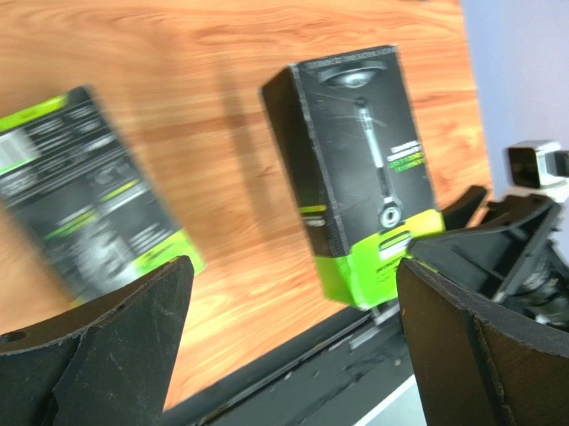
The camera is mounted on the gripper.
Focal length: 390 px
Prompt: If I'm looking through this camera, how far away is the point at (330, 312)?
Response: 50.3 cm

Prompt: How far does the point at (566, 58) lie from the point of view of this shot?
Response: 63.8 cm

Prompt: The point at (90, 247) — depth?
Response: 30.3 cm

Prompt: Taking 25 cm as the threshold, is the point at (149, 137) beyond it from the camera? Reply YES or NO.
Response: YES

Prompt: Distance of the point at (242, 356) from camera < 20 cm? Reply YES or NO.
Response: NO

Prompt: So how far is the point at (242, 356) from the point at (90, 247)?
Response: 21.1 cm

